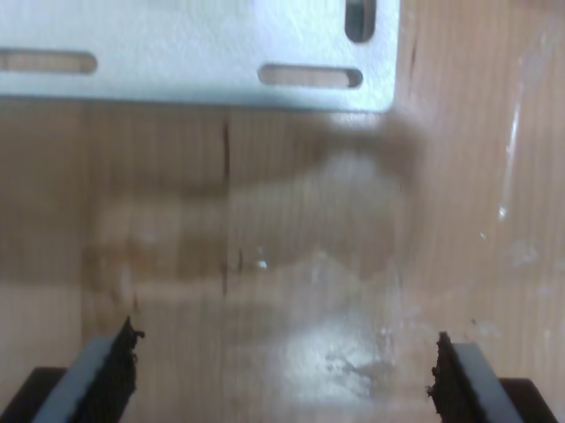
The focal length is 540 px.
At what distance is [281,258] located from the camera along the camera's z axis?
0.579ft

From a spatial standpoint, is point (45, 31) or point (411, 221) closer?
point (45, 31)

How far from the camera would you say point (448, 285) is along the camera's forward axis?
18.5cm

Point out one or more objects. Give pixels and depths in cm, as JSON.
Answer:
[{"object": "slotted metal bracket", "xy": [193, 52], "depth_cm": 15.8}]

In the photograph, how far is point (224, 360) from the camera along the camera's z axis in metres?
0.179

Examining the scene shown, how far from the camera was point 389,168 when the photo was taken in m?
0.176

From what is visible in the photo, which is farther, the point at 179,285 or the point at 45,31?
the point at 179,285

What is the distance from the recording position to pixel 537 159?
0.182m

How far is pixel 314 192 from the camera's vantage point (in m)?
0.174

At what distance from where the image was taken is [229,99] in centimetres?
16.2

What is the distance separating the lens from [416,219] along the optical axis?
0.180 metres

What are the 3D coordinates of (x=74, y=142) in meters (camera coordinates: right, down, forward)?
(-0.064, -0.020, 0.163)

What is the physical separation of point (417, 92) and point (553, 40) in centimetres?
4.8

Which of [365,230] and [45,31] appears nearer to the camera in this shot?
[45,31]

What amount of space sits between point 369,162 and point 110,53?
8.5 cm

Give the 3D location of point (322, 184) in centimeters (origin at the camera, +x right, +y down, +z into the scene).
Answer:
(1.1, -0.8, 17.4)

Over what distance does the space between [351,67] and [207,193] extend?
0.195 feet
